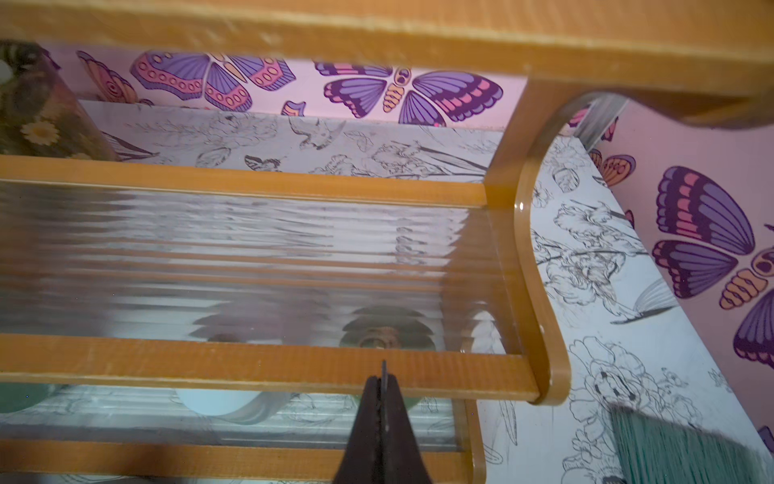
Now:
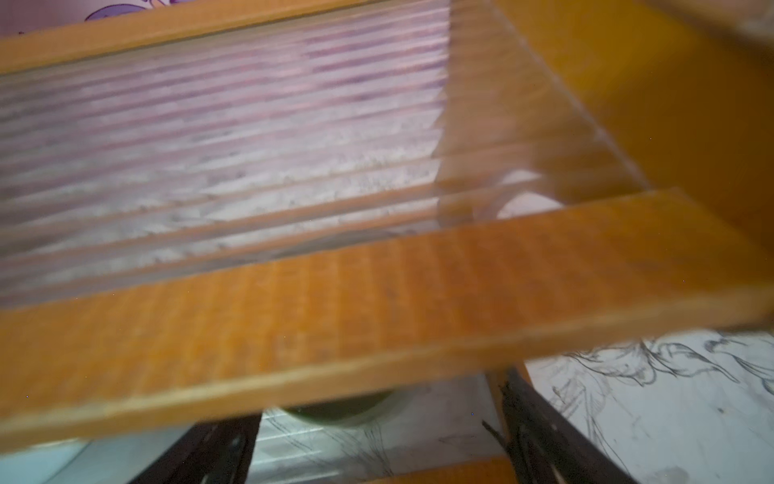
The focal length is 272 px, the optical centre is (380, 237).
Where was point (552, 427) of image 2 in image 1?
on the gripper
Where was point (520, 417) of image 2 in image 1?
on the gripper
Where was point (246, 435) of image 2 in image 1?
on the gripper
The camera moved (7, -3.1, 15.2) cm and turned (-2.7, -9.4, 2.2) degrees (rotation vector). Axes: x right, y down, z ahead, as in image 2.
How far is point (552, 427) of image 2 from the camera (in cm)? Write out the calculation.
Same point in image 1: it moves with the camera, so can't triangulate
Depth by eye ≈ 6.9 cm
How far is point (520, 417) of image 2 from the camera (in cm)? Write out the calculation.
Same point in image 1: it moves with the camera, so can't triangulate
Depth by eye ≈ 8.4 cm
